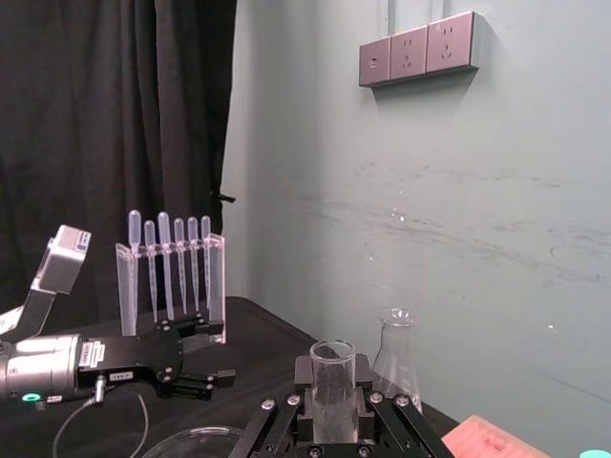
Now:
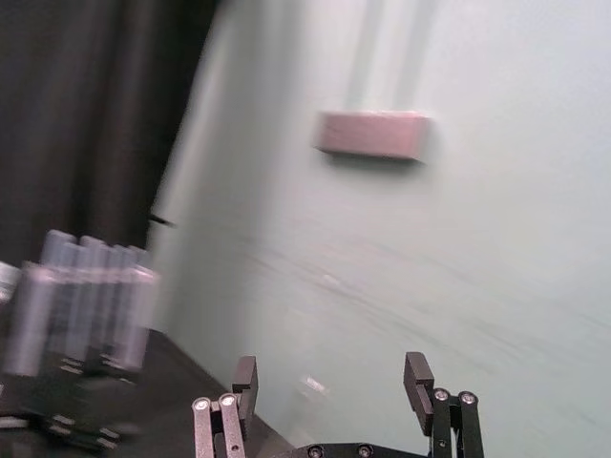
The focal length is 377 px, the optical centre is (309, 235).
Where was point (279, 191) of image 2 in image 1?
[329, 141]
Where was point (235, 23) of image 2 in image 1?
out of view
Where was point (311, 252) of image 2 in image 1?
[373, 194]
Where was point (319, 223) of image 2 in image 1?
[375, 163]
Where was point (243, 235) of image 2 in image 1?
[303, 194]
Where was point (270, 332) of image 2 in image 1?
[347, 282]
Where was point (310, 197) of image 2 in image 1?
[362, 138]
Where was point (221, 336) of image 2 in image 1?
[301, 295]
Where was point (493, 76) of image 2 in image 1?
out of view
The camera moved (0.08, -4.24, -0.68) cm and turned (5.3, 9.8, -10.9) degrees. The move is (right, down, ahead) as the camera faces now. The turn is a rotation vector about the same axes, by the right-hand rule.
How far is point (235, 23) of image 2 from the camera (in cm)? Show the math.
In image 1: out of view, so can't triangulate
Estimated depth ≈ 139.4 cm
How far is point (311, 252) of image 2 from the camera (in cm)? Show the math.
In image 1: (373, 194)
Lens distortion: small
With the camera's turn undone = (373, 194) rotated by (-5.3, -9.8, 10.9) degrees = (311, 236)
Shift in y = 236 - 252 = -16 px
Pixels from centre = 236 - 235 = 1 px
Depth = (focal length · move down - pixels from centre · move ahead) / shift = (377 · (-4.24) - 1 · (-0.68)) / (-16) = (-1598.48 - (-0.68)) / (-16) = -1597.8 / (-16) = 99.9 cm
